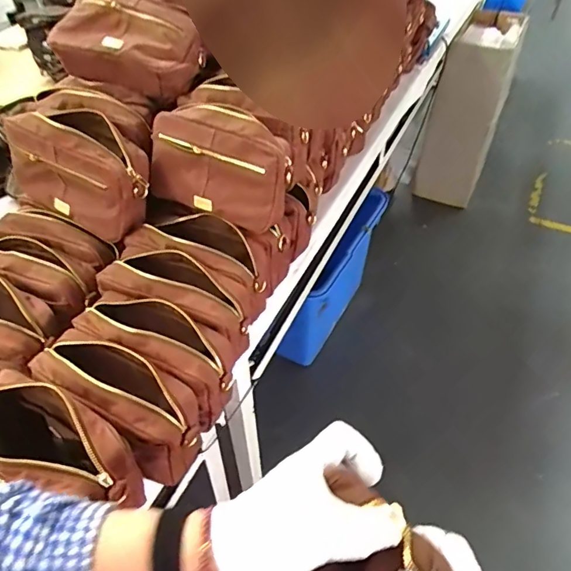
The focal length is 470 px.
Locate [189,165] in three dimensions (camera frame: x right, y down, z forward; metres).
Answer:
(-0.123, -0.154, 0.597)

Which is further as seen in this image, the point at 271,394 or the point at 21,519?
the point at 271,394

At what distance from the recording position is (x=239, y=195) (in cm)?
59.2

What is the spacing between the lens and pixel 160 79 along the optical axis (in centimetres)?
60.7

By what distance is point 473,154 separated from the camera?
1926mm

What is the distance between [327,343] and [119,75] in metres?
1.212

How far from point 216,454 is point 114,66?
596mm

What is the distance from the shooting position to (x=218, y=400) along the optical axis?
53.5 cm

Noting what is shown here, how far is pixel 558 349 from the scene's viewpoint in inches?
62.44

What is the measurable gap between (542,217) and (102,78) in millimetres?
1973

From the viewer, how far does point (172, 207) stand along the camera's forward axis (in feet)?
2.056

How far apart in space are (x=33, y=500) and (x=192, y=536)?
114 millimetres

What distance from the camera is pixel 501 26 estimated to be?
1.816m

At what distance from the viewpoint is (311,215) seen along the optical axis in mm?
721

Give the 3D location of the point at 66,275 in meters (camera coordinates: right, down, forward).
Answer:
(-0.274, -0.012, 0.584)

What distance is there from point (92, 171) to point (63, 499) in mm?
388

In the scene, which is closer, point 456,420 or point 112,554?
point 112,554

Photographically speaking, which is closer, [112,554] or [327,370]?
[112,554]

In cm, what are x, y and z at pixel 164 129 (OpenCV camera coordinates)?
(-15.6, -20.2, 60.0)

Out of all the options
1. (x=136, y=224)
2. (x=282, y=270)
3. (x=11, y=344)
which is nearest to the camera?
(x=11, y=344)

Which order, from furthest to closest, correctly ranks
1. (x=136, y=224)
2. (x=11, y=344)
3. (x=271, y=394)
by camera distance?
(x=271, y=394) > (x=136, y=224) > (x=11, y=344)

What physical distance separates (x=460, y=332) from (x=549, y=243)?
2.035ft

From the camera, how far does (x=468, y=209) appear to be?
2.158 m
